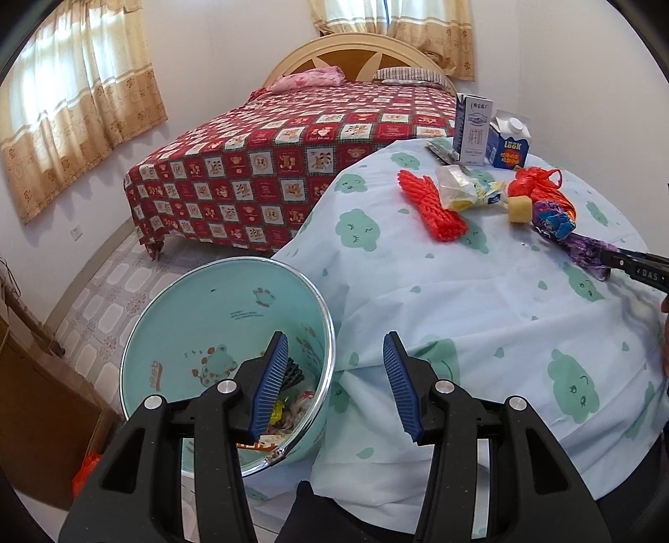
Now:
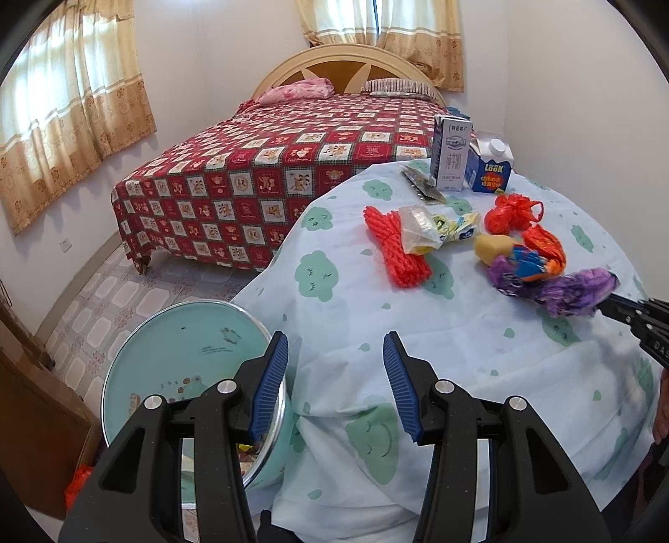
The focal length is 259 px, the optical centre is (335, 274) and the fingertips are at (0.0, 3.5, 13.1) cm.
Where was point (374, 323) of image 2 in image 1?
[421, 269]
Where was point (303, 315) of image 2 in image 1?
[349, 264]
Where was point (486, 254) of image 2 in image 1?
[523, 210]
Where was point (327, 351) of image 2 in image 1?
[378, 295]
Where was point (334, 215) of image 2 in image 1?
[367, 180]
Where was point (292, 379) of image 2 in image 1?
[336, 330]
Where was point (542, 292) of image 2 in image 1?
[570, 249]
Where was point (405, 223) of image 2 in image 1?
[443, 180]
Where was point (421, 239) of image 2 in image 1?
[459, 193]
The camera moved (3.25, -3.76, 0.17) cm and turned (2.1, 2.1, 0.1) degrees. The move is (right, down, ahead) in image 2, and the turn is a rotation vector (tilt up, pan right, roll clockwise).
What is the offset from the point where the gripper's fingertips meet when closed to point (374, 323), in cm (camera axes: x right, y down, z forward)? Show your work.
Match in image 1: (421, 269)
Lens distortion: small
With the camera's turn undone = (421, 269) rotated by (-2.1, -2.1, -0.1) degrees = (411, 278)
Disparity in y = 278 - 323 = -45 px
Pixels from centre = 278 - 274 = 4 px
Depth = (focal length * move down - pixels from centre * move ahead) / disparity = (259 * (-3.76) - 4 * 0.17) / (-45) = (-973.84 - 0.68) / (-45) = -974.52 / (-45) = 21.7 cm
Right of the camera = (x - centre x) * depth / focal length = (374 - 335) * 21.7 / 259 = 3.3 cm
Down from the camera = (y - centre y) * depth / focal length = (323 - 274) * 21.7 / 259 = 4.1 cm
Offset = (right, down, depth) - fingertips = (3.3, 4.1, 21.7) - (0.0, 3.5, 13.1) = (3.3, 0.6, 8.6) cm
Between the fingers? no
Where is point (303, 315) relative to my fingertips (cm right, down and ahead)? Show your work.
Match in image 1: (349, 264)
Lens distortion: small
With the camera's turn undone = (349, 264) rotated by (-2.1, -2.1, -0.1) degrees = (339, 273)
Disparity in y = 273 - 315 = -42 px
Pixels from centre = 273 - 274 = -1 px
Depth = (focal length * move down - pixels from centre * move ahead) / disparity = (259 * (-3.76) - (-1) * 0.17) / (-42) = (-973.84 - (-0.17)) / (-42) = -973.67 / (-42) = 23.2 cm
Right of the camera = (x - centre x) * depth / focal length = (303 - 335) * 23.2 / 259 = -2.9 cm
Down from the camera = (y - centre y) * depth / focal length = (315 - 274) * 23.2 / 259 = 3.7 cm
Offset = (right, down, depth) - fingertips = (-2.9, 3.7, 23.2) - (0.0, 3.5, 13.1) = (-2.9, 0.2, 10.1) cm
Between the fingers? no
